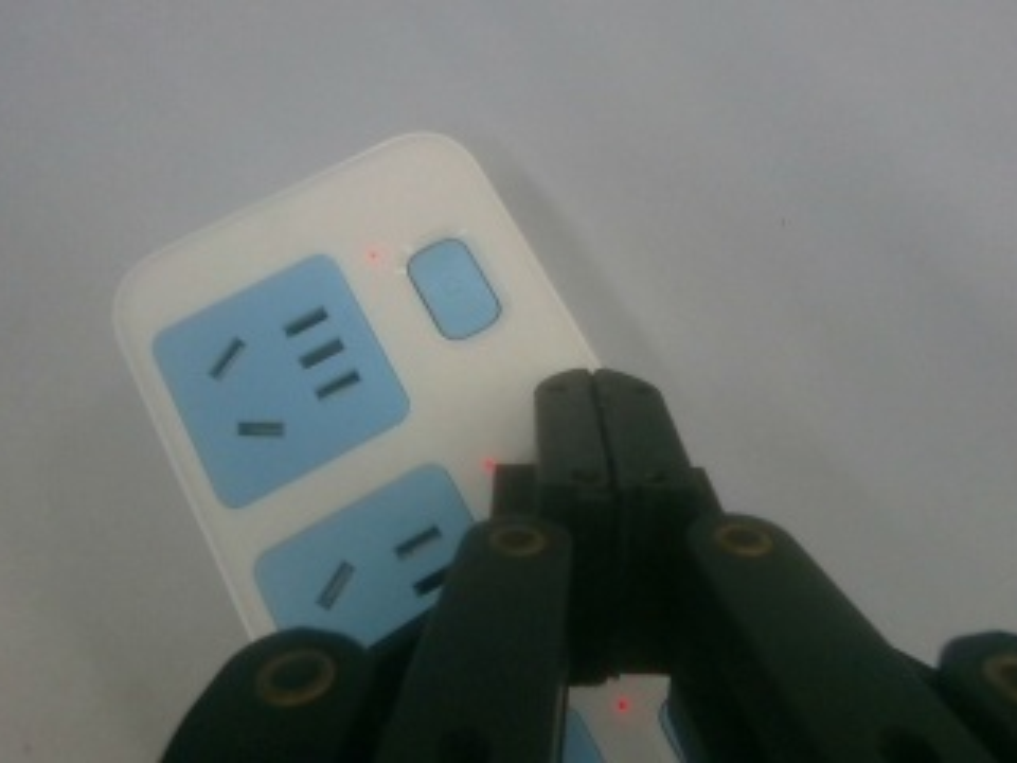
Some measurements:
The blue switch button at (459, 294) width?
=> 0.4 in
